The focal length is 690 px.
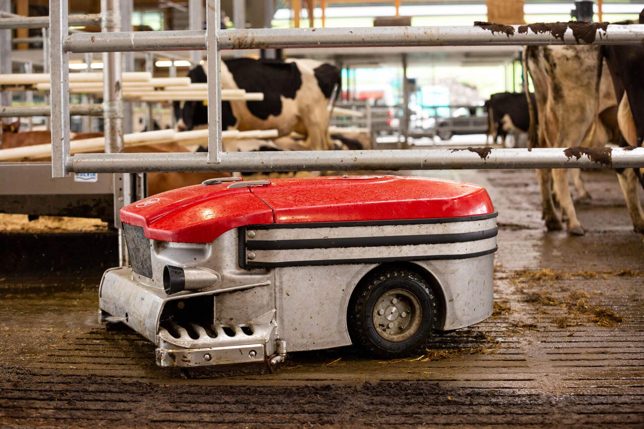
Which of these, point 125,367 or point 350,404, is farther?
point 125,367

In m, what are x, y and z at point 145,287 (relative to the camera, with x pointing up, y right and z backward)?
(-0.29, -0.70, -2.74)

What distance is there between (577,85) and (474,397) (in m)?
4.81

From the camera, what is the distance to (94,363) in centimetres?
258

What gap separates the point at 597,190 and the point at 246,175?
520 centimetres

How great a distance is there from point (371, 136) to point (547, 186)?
1079 centimetres

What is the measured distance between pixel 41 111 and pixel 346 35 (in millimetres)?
3092

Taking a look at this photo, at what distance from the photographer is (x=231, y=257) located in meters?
2.48

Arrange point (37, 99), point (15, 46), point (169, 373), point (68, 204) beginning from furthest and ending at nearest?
point (37, 99) > point (15, 46) > point (68, 204) > point (169, 373)

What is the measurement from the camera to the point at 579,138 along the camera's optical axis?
20.5 feet

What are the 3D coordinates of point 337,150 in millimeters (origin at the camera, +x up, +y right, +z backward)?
(203, 51, -2209)

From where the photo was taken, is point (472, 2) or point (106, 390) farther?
point (472, 2)

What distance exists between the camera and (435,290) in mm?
2738

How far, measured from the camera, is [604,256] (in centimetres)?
501

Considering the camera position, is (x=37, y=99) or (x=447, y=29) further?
(x=37, y=99)

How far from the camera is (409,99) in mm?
20859

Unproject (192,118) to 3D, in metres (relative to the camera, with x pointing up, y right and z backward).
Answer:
(1.24, -1.67, -8.92)

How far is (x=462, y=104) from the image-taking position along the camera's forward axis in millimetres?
23047

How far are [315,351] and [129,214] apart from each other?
3.15 ft

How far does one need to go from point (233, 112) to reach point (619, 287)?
665 cm

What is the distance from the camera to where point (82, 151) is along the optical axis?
5070 mm

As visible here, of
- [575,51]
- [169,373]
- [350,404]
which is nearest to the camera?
[350,404]

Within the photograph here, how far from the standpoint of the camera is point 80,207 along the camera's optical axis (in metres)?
4.31
